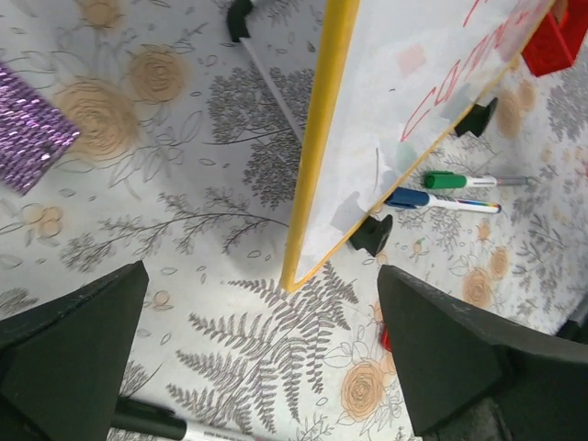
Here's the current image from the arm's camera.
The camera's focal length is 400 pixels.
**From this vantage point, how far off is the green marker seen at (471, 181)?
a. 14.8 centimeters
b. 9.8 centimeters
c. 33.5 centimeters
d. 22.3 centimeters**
c. 33.5 centimeters

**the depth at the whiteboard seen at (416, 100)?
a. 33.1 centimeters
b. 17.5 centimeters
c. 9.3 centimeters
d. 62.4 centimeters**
b. 17.5 centimeters

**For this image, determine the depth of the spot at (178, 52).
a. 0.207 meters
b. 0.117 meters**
a. 0.207 meters

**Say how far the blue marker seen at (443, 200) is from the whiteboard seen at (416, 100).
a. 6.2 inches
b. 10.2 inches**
a. 6.2 inches

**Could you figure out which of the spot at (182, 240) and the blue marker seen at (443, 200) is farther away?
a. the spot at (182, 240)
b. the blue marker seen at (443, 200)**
b. the blue marker seen at (443, 200)

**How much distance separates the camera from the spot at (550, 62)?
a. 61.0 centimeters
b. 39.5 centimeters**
b. 39.5 centimeters

